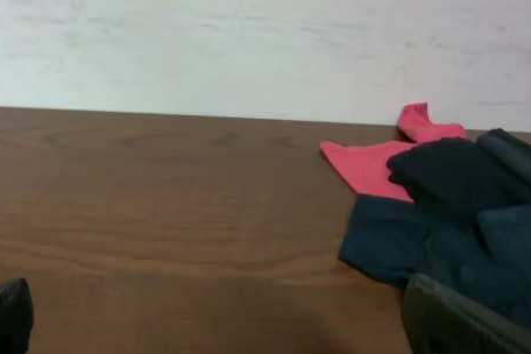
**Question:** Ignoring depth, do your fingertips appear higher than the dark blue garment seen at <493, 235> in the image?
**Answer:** no

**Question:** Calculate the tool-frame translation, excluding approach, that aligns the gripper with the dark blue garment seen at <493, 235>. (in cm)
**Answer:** 23.2 cm to the right and 10.9 cm down

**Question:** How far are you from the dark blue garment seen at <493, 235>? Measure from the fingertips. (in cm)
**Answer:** 32.0 cm

